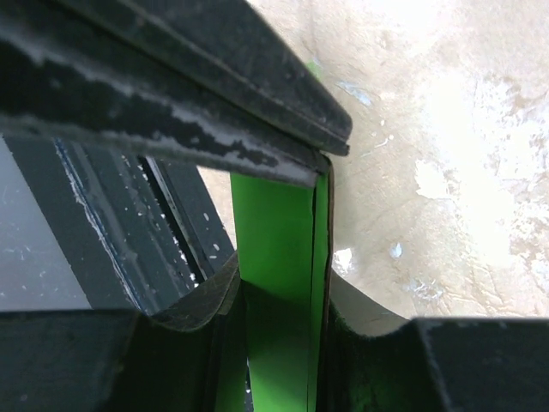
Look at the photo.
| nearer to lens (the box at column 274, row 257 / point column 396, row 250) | The box at column 274, row 257 |
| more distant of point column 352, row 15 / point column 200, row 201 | Point column 200, row 201 |
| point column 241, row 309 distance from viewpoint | 9.9 cm |
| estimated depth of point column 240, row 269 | 10.2 cm |
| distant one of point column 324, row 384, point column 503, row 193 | Point column 503, row 193 |
